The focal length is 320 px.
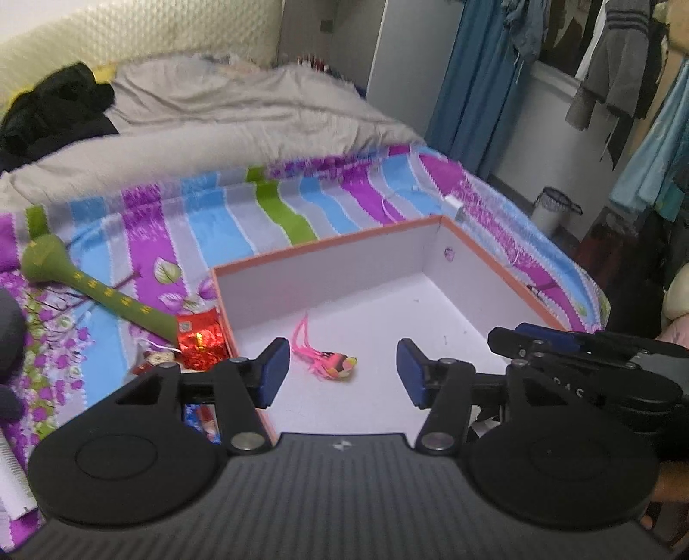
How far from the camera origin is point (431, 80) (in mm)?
1959

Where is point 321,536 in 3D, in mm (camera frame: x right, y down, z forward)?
(-3, 39, 36)

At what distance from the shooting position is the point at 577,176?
1.680 m

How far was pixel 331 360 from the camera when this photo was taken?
36.9 cm

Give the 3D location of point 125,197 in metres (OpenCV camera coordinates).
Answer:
(-0.399, -0.137, 0.482)

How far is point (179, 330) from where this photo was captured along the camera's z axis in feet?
1.169

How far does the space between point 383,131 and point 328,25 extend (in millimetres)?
1488

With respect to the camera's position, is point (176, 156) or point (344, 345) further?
point (176, 156)

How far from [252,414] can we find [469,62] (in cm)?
251.1

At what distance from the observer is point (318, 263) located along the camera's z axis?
0.396m

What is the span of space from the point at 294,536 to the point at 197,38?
1.948 m

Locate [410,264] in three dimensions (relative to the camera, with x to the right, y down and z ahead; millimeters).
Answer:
(104, -12, 499)

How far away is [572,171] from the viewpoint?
1701 mm

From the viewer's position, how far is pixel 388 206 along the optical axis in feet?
2.192

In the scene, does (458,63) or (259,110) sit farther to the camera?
(458,63)

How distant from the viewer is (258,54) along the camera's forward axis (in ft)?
5.046

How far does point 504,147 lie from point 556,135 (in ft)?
1.435

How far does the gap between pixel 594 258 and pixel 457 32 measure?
1771mm

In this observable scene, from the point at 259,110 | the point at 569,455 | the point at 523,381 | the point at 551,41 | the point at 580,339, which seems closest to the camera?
the point at 569,455

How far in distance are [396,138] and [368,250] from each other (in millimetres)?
588

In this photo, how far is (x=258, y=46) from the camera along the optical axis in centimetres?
150.8

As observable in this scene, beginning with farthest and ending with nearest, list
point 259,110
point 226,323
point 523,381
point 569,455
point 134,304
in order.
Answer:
point 259,110, point 134,304, point 226,323, point 523,381, point 569,455
